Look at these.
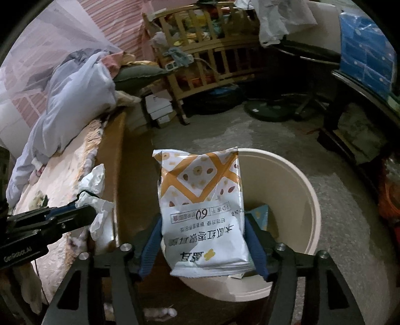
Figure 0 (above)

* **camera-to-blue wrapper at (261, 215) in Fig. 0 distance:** 15.0 inches
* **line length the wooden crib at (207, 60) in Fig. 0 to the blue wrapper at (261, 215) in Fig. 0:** 37.1 inches
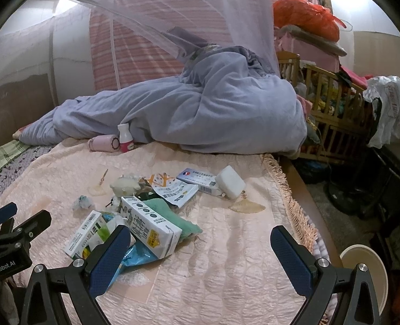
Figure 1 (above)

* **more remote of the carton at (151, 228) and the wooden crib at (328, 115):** the wooden crib
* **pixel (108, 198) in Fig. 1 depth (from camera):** 14.5 inches
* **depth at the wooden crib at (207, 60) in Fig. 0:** 30.6 inches
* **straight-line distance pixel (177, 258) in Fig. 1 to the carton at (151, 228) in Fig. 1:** 2.7 inches
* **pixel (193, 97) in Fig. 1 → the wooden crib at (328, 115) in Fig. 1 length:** 36.8 inches
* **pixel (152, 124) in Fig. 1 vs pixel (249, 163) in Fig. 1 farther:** pixel (152, 124) in Fig. 1
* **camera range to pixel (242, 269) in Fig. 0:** 3.5 inches
